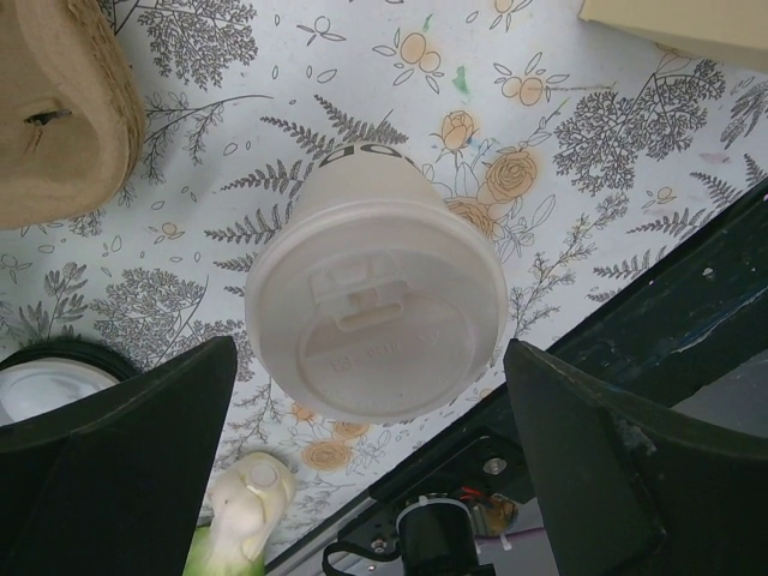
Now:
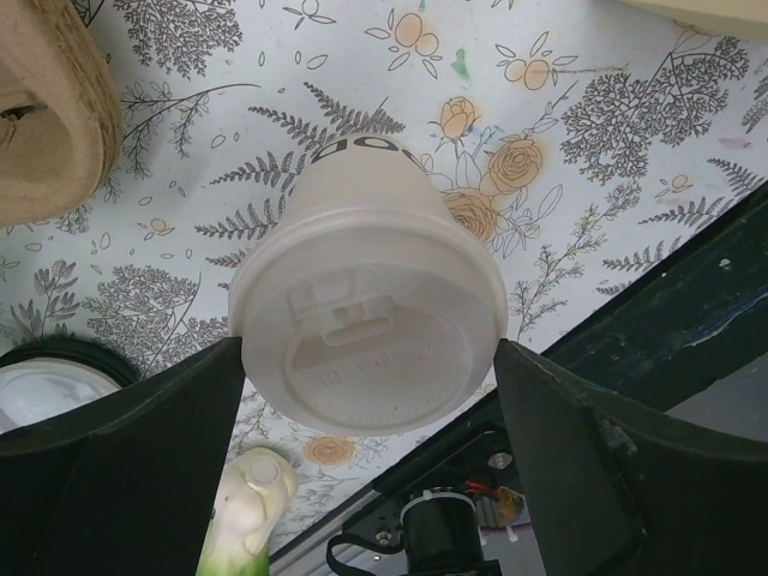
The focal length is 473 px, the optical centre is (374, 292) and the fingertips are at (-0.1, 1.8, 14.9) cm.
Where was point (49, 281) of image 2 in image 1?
[59, 283]
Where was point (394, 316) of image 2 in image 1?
[404, 302]
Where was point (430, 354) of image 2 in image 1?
[435, 341]
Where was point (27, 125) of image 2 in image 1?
[52, 130]
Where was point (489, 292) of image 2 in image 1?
[493, 282]
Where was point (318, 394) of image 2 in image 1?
[328, 380]
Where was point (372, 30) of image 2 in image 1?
[379, 48]
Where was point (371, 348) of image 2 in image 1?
[382, 337]
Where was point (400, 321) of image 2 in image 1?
[409, 308]
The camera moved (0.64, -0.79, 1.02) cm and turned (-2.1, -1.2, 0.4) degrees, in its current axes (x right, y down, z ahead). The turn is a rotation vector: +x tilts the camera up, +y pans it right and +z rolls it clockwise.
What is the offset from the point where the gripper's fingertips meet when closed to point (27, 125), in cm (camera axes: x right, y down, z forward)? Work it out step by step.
Same point in image 1: (52, 130)
Lens distortion: small
With the camera's turn undone = (52, 130) rotated by (2.1, 1.2, -0.4) degrees = (61, 115)
Shift in x = 61 - 27 = 34 px
Pixels from centre = 61 - 374 = -313 px
Depth = (focal length · move right - pixels from centre · move ahead) / shift = (473 · 0.64 - (-313) · 1.02) / 34 = (302.72 - (-319.26)) / 34 = 621.98 / 34 = 18.3 cm
Right of the camera ≈ -13.7 cm
Down from the camera ≈ -6.6 cm
From the fingertips = (right, down, depth) - fingertips = (-13.7, -6.6, 18.3) - (-0.1, 1.8, 14.9) = (-13.6, -8.4, 3.4) cm
Would the fingertips close on that exact spot? no
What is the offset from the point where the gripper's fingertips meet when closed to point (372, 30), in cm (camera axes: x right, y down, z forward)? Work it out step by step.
Same point in image 1: (379, 48)
Lens distortion: small
With the camera's turn undone = (379, 48) rotated by (2.1, 1.2, -0.4) degrees = (387, 25)
Shift in x = 387 - 372 = 15 px
Pixels from centre = 387 - 374 = 13 px
Depth = (focal length · move right - pixels from centre · move ahead) / shift = (473 · 0.64 - 13 · 1.02) / 15 = (302.72 - 13.26) / 15 = 289.46 / 15 = 19.3 cm
Right of the camera = (x - centre x) · depth / focal length = (372 - 374) · 19.3 / 473 = -0.1 cm
Down from the camera = (y - centre y) · depth / focal length = (30 - 292) · 19.3 / 473 = -10.7 cm
From the fingertips = (right, down, depth) - fingertips = (-0.1, -10.7, 19.3) - (-0.1, 1.8, 14.9) = (0.0, -12.5, 4.4) cm
Would the fingertips close on that exact spot? no
